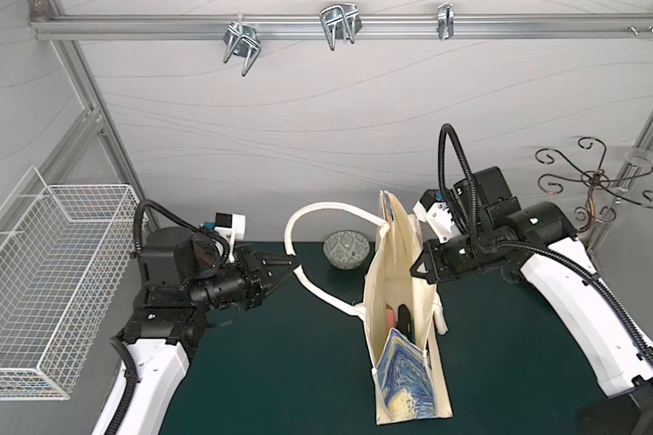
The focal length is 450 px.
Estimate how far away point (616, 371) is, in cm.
48.7
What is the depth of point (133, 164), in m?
1.073
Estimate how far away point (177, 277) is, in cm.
57.5
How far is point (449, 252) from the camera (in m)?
0.680
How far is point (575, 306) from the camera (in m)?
0.507
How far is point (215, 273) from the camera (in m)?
0.638
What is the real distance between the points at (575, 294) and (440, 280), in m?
0.210
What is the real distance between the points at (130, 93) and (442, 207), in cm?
70.9
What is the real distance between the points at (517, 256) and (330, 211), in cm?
32.9
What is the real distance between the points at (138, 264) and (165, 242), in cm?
4.3
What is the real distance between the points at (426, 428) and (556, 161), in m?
0.613
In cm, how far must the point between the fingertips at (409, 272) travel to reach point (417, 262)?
3.6
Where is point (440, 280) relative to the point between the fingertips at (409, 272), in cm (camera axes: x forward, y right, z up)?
-10.6, 3.4, -1.4
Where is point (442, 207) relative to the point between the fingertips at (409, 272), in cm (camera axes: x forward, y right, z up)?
-7.9, 4.3, 10.0
